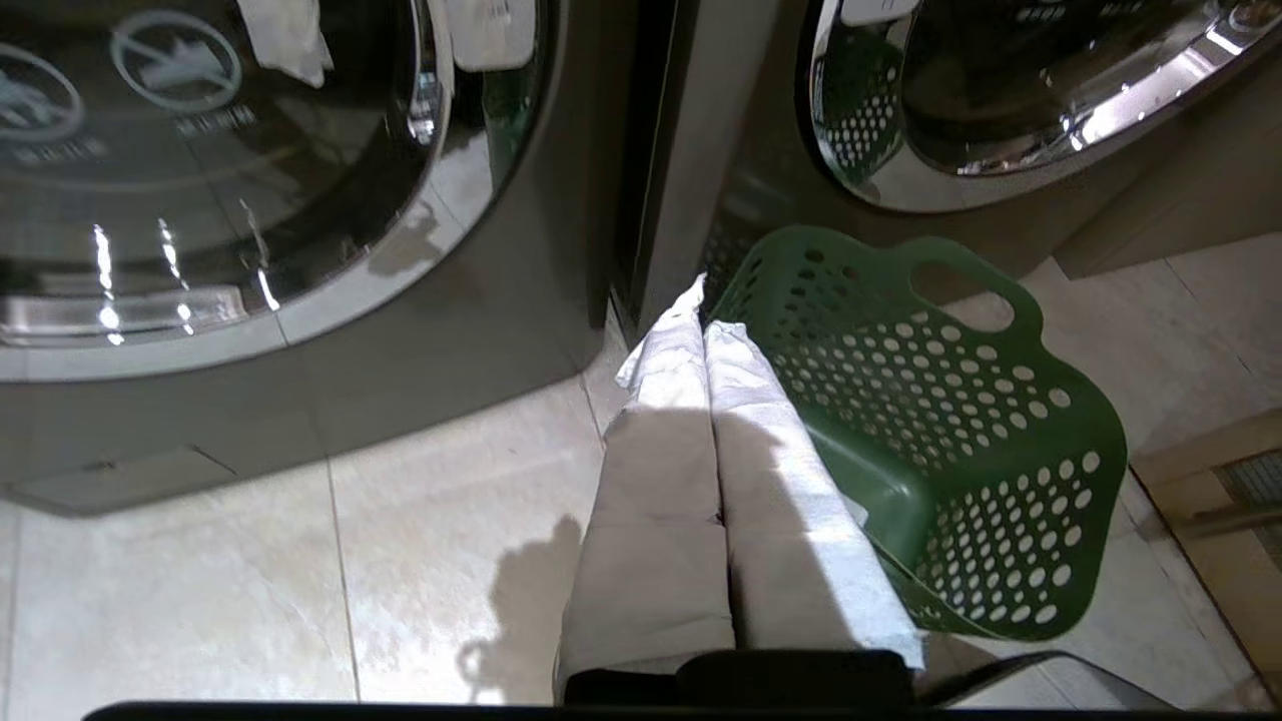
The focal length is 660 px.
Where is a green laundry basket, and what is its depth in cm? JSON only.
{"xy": [968, 437], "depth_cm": 74.8}
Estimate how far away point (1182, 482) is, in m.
0.83
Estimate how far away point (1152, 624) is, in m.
0.83
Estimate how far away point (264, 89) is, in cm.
37.5
